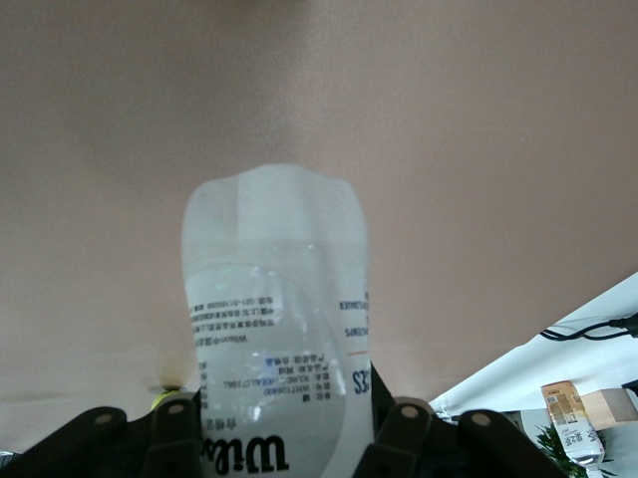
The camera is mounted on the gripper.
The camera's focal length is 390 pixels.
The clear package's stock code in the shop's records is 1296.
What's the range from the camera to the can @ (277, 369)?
3.9 in.
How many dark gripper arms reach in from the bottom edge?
Two.
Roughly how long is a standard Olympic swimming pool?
An Olympic swimming pool is 50 metres long.
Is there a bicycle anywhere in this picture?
No, there isn't.
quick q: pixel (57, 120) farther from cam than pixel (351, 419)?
Yes.
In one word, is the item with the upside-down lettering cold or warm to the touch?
Unknown; a photo can't show that.
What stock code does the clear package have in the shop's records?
It's 1296.
